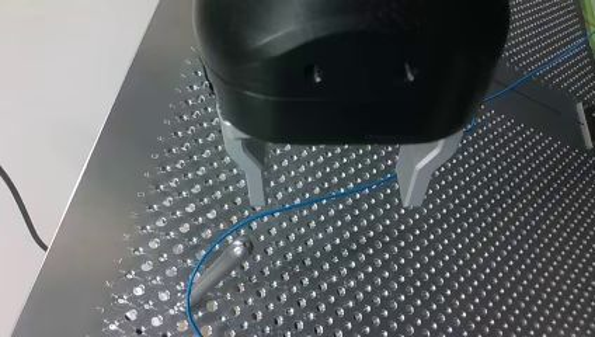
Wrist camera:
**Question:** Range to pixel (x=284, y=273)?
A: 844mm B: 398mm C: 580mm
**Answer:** B: 398mm

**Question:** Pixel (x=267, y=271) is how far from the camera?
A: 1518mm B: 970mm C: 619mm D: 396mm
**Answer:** D: 396mm

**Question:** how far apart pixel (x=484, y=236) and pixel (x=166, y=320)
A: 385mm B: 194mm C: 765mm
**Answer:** A: 385mm

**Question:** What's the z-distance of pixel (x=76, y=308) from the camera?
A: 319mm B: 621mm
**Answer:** A: 319mm

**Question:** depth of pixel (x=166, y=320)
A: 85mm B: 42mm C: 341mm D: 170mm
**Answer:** C: 341mm

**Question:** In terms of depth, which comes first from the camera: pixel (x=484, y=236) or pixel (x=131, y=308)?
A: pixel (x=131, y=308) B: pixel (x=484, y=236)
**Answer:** A: pixel (x=131, y=308)

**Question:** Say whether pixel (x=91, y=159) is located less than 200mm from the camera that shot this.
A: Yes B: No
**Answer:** B: No

